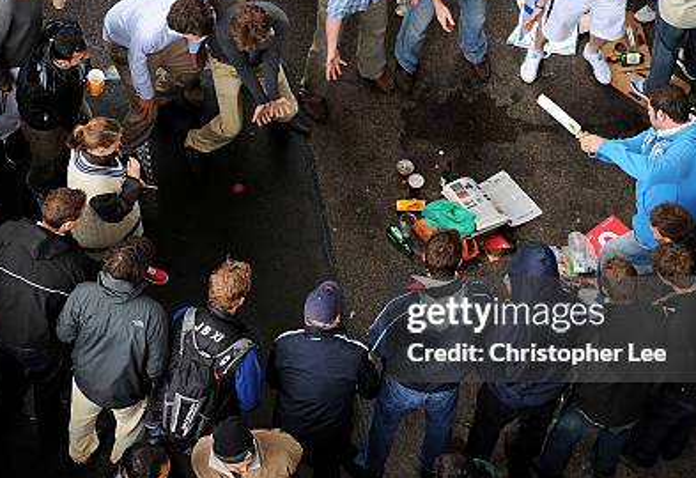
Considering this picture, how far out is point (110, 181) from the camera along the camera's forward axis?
7644 mm

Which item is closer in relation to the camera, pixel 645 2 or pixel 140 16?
pixel 140 16

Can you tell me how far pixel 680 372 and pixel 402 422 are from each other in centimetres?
190

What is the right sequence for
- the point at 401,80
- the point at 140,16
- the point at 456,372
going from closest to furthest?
the point at 456,372
the point at 140,16
the point at 401,80

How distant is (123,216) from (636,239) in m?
3.16

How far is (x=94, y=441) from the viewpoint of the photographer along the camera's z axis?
7.93 m

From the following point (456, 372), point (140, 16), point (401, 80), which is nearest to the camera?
point (456, 372)

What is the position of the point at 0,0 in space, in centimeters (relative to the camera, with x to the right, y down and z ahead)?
(-218, -149, 830)

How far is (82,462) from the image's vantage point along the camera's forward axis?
8.04 meters

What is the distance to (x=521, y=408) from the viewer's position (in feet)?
24.3

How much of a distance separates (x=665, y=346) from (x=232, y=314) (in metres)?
2.30

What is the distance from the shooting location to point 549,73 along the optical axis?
1020cm

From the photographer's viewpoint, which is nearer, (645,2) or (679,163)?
(679,163)

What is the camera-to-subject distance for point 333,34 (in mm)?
9027

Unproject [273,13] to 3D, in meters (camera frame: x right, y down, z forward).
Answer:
(-0.47, -1.44, 8.52)

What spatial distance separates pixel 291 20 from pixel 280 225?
1982 millimetres

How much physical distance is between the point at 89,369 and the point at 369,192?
3.04m

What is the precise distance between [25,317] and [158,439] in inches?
37.8

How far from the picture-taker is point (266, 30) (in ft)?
26.8

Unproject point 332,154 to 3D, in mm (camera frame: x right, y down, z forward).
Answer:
(-115, -608, 9687)

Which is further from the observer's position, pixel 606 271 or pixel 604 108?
pixel 604 108

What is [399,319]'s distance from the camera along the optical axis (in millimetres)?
7067

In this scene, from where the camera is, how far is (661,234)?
24.9ft
